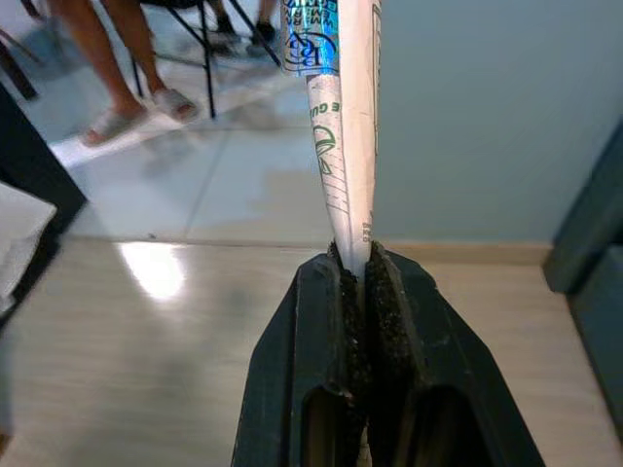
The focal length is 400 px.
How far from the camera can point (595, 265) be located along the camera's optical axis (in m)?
0.756

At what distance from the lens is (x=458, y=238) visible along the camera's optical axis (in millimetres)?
862

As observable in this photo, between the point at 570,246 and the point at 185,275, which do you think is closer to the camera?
the point at 570,246

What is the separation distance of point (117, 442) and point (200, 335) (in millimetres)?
257

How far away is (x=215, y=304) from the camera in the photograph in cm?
94.9

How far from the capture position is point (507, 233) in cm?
83.2

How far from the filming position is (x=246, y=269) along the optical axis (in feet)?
3.308

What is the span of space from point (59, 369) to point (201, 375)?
33.3 cm

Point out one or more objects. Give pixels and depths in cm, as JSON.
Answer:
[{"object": "flat white wrapper", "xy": [342, 118], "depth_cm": 9.3}]

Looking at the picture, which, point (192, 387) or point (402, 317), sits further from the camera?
point (192, 387)

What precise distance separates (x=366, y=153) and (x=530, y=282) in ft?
3.079

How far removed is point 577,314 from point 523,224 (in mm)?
216

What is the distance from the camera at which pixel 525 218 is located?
2.621 feet

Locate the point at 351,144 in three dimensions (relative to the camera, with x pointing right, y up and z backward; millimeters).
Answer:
(9, 20, -92)

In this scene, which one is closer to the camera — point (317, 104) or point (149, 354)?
point (317, 104)

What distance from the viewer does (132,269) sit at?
3.413 ft

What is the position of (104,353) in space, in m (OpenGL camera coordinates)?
(-0.473, -0.276, -0.899)

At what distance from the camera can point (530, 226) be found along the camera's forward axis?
2.666ft
